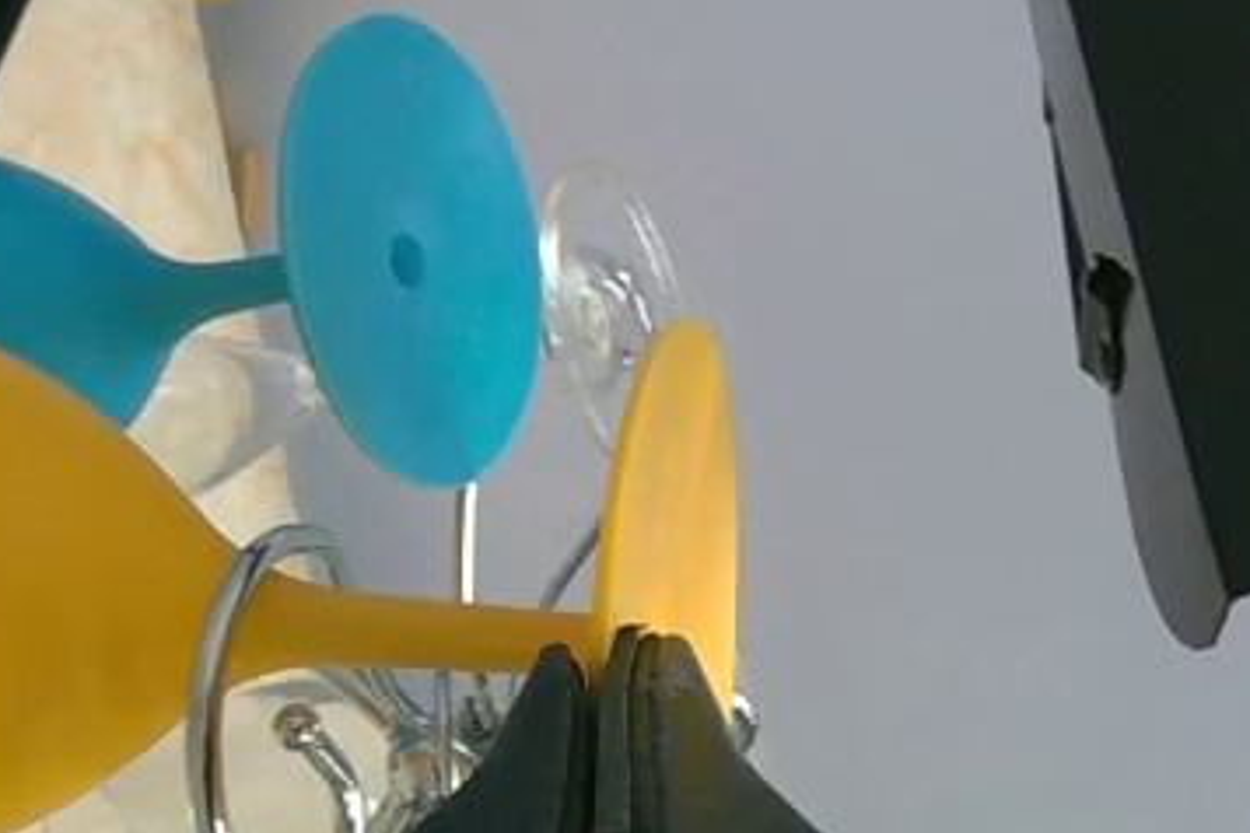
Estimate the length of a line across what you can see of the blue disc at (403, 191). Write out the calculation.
Physical size ≈ 7.4 cm
Edge pixels: (385, 20), (434, 483)
Size in pixels = sqrt((434 - 385)^2 + (483 - 20)^2) = 466 px
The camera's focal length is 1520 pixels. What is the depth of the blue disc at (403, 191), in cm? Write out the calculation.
Distance = focal length * physical size / size in pixels = 1520 * 7.4 / 466 = 24.1 cm
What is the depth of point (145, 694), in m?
0.149
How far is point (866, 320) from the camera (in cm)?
85.1
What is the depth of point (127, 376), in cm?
26.2
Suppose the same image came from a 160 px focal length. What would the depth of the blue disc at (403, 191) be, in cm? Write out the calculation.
Distance = focal length * physical size / size in pixels = 160 * 7.4 / 466 = 2.5 cm
